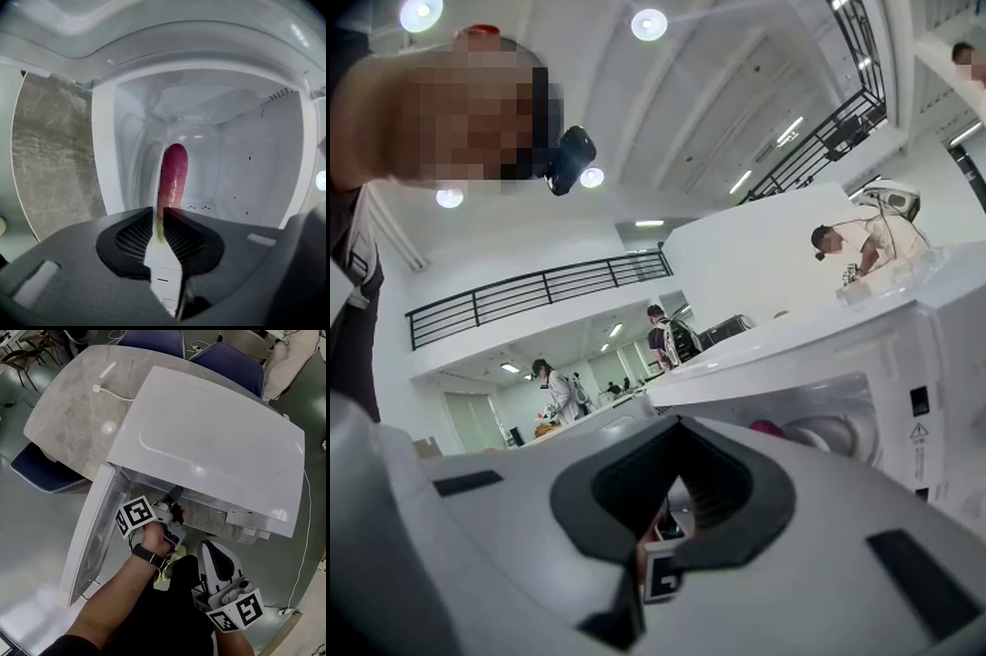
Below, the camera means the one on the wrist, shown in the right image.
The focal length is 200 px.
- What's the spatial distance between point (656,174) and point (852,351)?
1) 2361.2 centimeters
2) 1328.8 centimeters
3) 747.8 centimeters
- 3
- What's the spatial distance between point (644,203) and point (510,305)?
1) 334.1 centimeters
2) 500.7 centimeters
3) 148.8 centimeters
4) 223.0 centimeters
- 2
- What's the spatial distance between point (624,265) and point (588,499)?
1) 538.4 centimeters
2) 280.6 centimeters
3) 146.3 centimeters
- 1
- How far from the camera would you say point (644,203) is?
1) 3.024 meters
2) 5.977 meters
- 2
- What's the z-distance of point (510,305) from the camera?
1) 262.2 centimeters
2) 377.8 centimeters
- 2
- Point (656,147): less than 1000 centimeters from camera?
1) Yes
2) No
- 1
